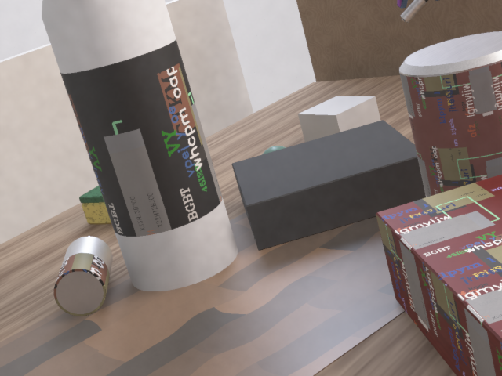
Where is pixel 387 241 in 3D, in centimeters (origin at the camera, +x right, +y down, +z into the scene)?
(6.9, 2.7, 42.3)

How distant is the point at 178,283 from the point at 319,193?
11.1 cm

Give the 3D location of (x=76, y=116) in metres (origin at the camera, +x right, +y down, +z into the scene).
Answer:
(-0.110, -0.045, 0.524)

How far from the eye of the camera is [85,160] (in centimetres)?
95.4

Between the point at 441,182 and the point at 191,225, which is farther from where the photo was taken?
the point at 191,225

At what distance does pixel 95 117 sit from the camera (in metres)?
0.508

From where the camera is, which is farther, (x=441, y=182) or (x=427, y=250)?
(x=441, y=182)

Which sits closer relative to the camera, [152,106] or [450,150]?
[450,150]

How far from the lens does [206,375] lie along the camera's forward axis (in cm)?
42.3

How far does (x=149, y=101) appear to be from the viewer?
504 millimetres

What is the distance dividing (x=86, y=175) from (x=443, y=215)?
62.1 cm

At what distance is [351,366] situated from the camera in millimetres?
397

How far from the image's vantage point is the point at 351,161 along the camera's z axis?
0.581 meters

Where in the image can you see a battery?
[84, 276]

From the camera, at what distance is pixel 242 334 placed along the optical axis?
0.455 meters

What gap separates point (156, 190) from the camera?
51.8 cm

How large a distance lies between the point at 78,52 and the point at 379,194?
0.713ft

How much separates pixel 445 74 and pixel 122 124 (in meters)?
0.193
